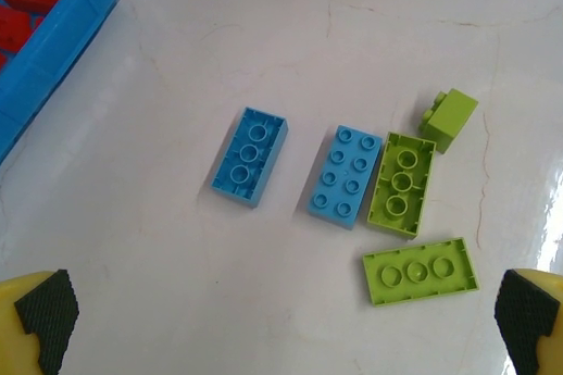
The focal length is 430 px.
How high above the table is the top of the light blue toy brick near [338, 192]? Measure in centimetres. about 2.4 cm
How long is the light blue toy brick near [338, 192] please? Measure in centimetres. about 6.4 cm
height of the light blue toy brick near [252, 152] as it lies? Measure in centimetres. about 2.2 cm
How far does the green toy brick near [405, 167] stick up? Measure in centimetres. about 2.2 cm
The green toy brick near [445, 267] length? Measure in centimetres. about 6.4 cm
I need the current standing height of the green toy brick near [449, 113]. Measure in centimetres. about 3.1 cm
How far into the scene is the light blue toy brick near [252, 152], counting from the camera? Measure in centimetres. about 30.3 cm
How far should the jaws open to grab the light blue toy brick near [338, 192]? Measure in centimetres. about 3.0 cm
